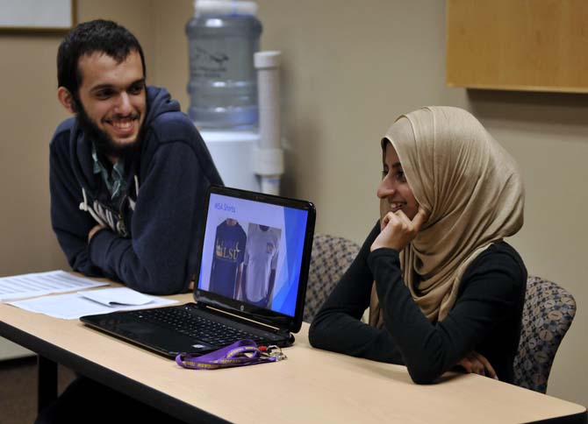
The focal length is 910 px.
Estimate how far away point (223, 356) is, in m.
1.86
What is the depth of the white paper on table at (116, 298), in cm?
246.4
